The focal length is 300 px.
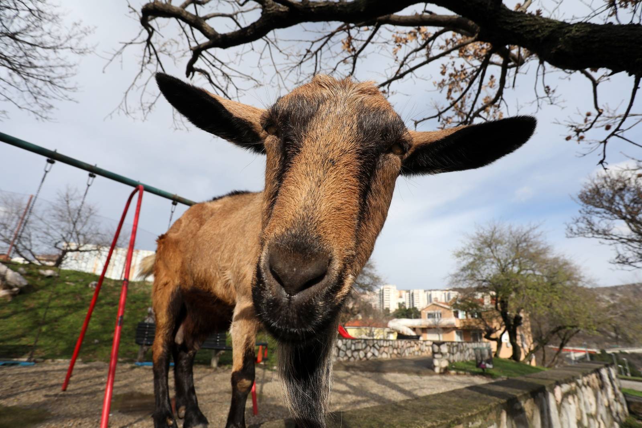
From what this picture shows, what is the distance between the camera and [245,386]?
247cm

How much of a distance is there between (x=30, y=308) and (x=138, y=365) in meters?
4.73

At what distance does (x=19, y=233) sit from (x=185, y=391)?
6.39 metres

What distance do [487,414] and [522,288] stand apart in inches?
964

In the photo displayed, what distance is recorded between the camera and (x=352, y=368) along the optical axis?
12914 mm

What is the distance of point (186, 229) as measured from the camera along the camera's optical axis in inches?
171

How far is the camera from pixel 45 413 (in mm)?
4262

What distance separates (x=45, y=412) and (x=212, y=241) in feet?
12.3

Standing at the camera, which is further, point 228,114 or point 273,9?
point 273,9

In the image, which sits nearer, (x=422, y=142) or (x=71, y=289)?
(x=422, y=142)

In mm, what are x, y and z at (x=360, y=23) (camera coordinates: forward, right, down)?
(5824, 761, -3702)

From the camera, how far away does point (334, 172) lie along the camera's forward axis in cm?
154

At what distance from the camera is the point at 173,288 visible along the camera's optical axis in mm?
4023

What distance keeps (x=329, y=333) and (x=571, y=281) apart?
28714 mm

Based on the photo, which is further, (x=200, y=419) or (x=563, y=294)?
(x=563, y=294)

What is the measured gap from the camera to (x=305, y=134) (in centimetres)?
170

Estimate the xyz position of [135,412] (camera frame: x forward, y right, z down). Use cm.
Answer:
(486, -302, 322)

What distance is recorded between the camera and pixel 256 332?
255 centimetres

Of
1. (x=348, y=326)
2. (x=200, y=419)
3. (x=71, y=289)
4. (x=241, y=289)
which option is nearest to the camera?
(x=241, y=289)

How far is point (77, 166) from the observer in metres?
5.35

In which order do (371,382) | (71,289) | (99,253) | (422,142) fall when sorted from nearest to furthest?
(422,142)
(371,382)
(71,289)
(99,253)

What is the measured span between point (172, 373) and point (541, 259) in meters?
26.8

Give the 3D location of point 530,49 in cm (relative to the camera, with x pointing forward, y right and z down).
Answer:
(361, 252, -198)
